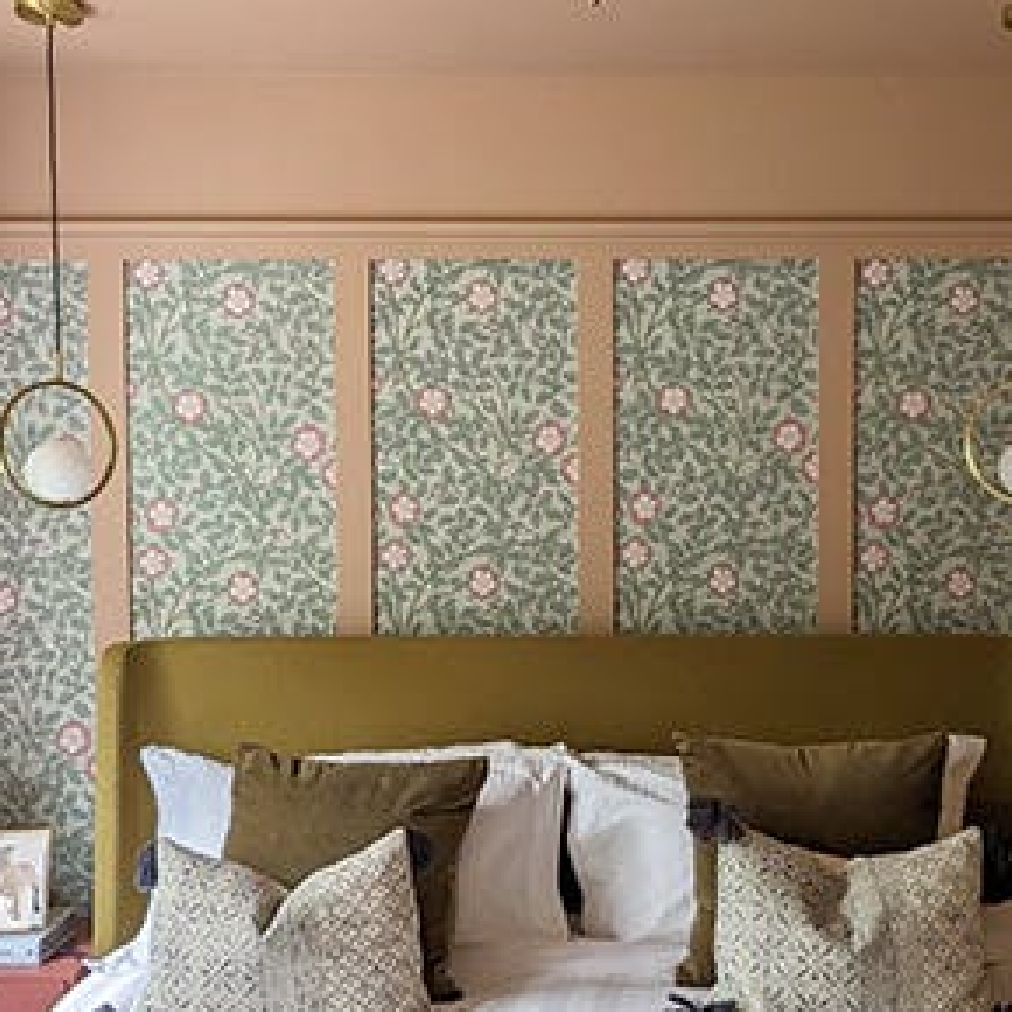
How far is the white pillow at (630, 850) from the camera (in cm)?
270.6
